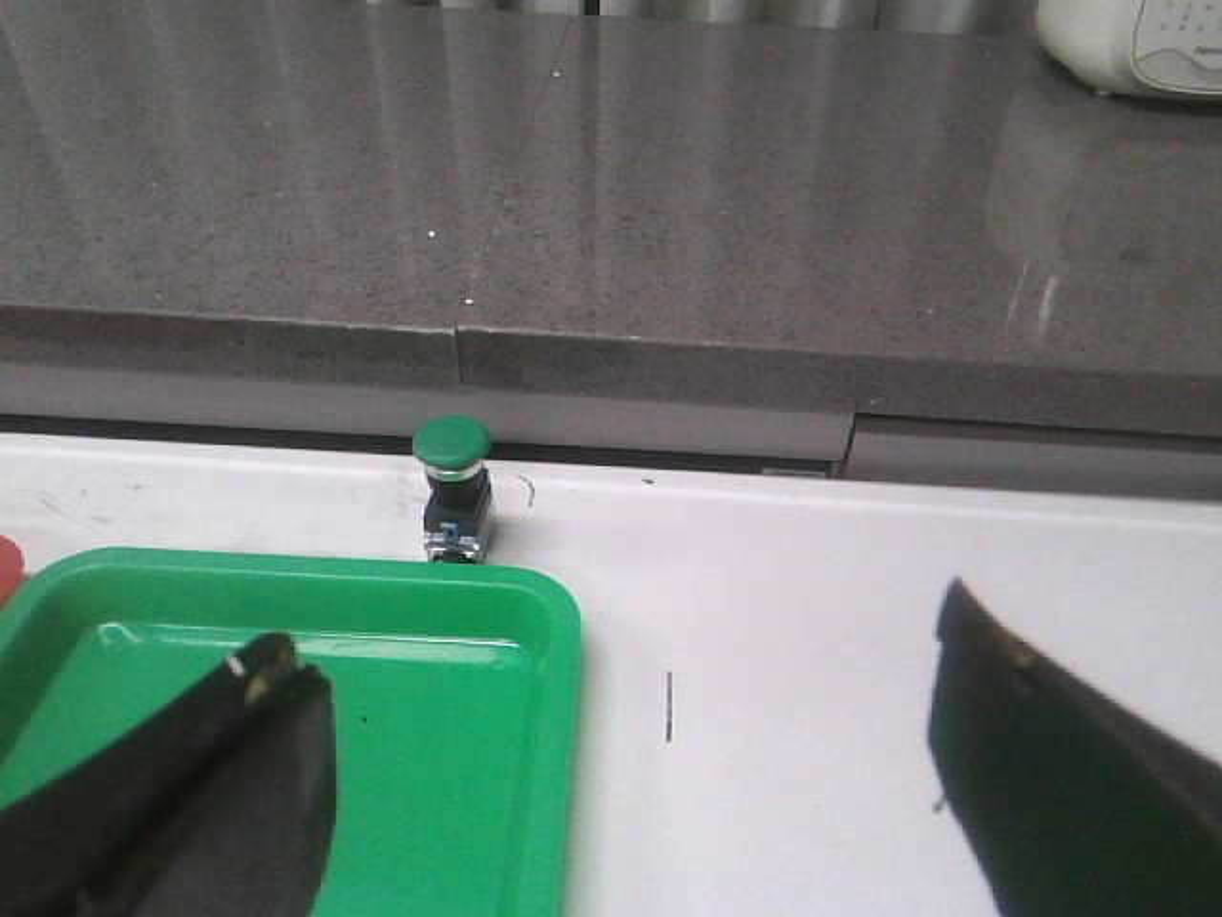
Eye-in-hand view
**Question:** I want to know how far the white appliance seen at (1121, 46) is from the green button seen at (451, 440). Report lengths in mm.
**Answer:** 671 millimetres

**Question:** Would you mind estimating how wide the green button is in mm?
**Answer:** 37 millimetres

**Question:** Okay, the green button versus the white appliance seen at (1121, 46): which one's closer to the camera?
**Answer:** The green button

